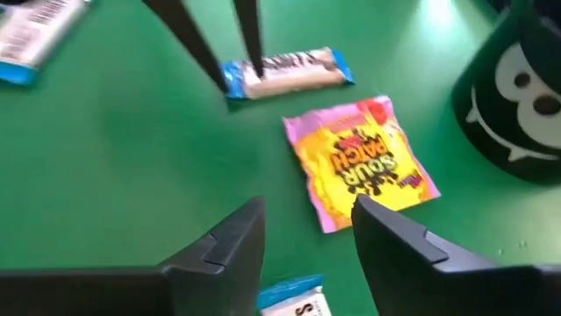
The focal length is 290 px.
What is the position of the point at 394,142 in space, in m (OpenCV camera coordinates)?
(0.068, -0.010, 0.178)

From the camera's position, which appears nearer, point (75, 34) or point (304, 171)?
point (304, 171)

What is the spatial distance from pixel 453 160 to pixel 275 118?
0.122 m

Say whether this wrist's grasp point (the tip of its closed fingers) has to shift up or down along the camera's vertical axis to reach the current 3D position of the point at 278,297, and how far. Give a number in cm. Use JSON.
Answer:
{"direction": "down", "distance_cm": 4.7}

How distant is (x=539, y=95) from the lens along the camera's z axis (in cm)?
14.4

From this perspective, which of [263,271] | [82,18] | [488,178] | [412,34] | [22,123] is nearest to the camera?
[263,271]

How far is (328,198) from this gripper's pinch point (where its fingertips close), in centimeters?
5.0

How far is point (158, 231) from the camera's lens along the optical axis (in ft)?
0.481

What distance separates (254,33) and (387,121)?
10.3 centimetres

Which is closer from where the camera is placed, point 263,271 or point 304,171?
point 263,271

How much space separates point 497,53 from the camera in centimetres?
16.5

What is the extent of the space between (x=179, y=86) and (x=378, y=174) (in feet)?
0.458

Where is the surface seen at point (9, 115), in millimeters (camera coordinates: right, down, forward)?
(-162, -25, 165)

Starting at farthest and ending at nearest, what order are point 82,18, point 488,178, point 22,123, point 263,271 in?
point 82,18, point 488,178, point 22,123, point 263,271

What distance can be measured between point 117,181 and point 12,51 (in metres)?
0.112

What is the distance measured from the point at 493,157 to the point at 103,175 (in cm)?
24.3

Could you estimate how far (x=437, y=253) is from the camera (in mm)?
63

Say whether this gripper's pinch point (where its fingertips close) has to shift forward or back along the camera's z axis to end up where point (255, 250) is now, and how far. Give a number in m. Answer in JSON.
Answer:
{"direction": "back", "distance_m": 0.027}

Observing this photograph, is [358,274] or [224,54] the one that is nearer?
[358,274]

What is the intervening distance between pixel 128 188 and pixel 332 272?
0.391ft

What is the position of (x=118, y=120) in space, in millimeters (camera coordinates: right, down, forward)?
(-102, -23, 173)

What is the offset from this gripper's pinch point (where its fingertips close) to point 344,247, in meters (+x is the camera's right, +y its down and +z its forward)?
(0.022, 0.030, 0.046)

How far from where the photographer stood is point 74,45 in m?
0.195

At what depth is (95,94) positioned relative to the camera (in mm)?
179

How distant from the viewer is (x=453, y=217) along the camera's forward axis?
171 mm

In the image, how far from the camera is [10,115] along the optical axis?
0.543 feet

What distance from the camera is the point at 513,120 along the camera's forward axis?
16.3 cm
